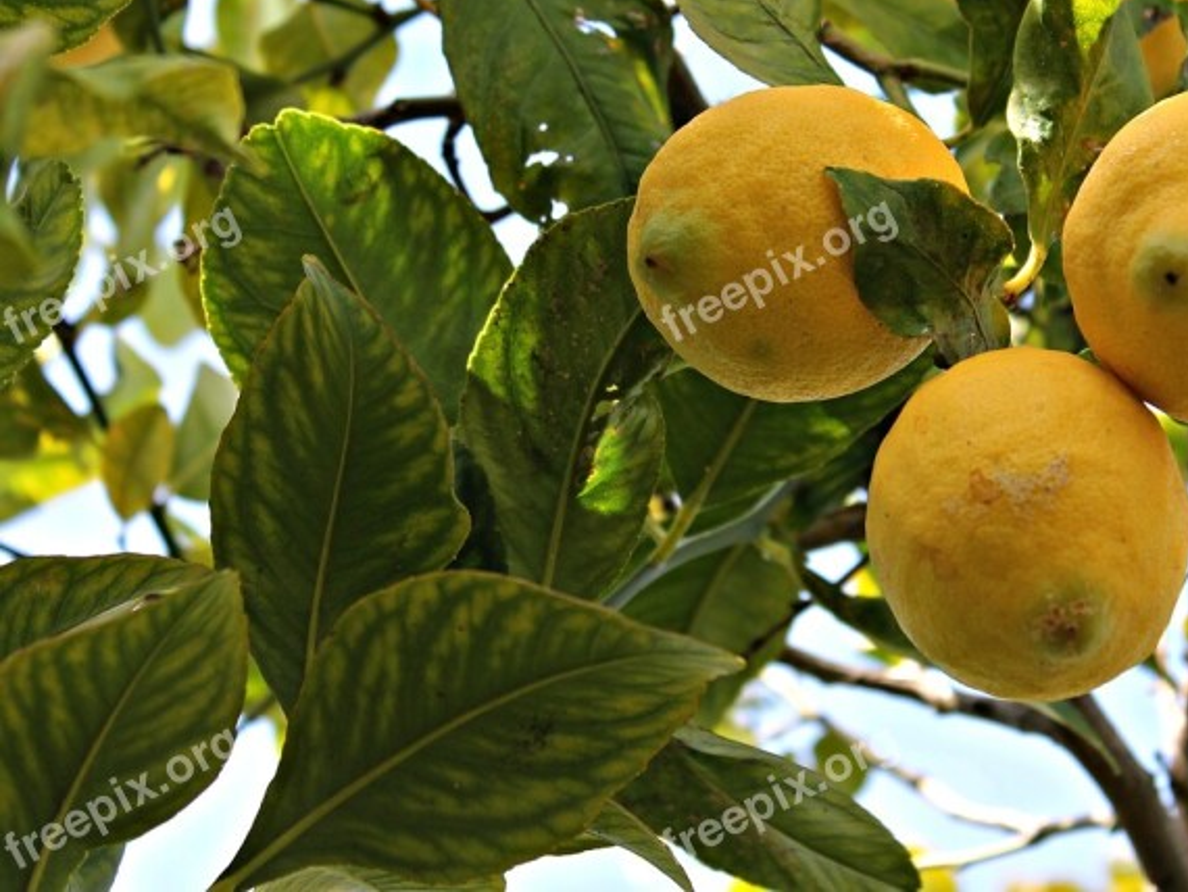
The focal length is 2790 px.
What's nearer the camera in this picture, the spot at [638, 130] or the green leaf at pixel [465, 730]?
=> The nearer one is the green leaf at pixel [465, 730].
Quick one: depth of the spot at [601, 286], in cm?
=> I'd say 58.3 centimeters.
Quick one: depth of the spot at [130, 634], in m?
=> Close to 0.499 meters.
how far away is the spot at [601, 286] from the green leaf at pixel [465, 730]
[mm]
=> Just about 109 millimeters.
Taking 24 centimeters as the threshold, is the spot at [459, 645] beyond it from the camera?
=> Yes
